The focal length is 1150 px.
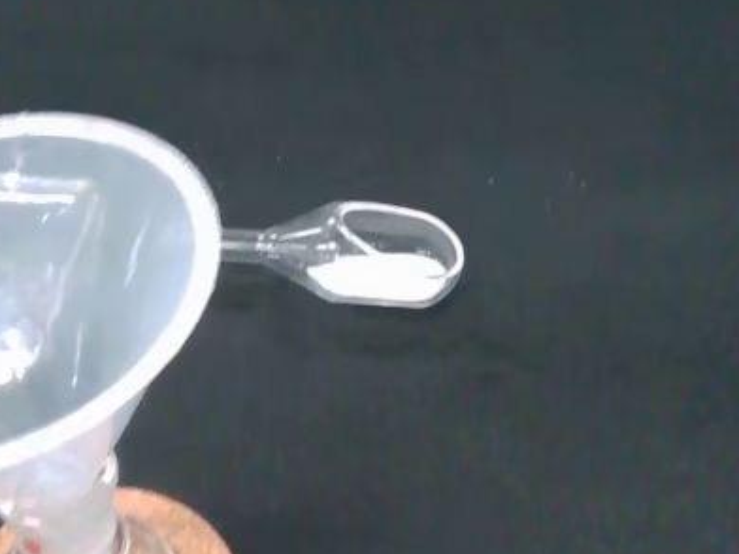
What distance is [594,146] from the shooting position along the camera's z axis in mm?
473

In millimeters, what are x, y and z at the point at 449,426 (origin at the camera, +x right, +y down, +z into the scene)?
(25, 48, 372)

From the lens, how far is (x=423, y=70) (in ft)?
1.67

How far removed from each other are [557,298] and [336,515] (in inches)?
4.66

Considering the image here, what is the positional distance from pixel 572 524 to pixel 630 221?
0.452 feet

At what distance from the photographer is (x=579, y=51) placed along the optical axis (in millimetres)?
519

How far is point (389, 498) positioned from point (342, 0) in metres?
0.28

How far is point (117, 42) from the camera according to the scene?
1.704 feet

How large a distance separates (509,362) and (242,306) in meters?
0.10

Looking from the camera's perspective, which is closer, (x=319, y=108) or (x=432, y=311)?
(x=432, y=311)

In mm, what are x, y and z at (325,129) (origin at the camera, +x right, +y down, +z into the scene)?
(-18, -62, 477)

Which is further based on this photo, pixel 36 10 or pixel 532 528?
pixel 36 10

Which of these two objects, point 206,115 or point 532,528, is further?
point 206,115

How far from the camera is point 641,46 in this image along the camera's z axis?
1.718ft

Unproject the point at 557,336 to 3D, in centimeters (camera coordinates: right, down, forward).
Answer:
(6.4, 2.0, 40.1)

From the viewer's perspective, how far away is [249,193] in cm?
44.8

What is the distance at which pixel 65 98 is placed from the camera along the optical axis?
48.8cm

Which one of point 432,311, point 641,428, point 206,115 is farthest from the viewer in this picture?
point 206,115

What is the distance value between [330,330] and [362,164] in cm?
9.0

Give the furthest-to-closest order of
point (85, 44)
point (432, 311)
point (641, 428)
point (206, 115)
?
point (85, 44)
point (206, 115)
point (432, 311)
point (641, 428)

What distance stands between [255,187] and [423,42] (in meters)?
0.12

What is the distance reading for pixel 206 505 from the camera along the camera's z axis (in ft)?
1.15

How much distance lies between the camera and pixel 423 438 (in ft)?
1.21
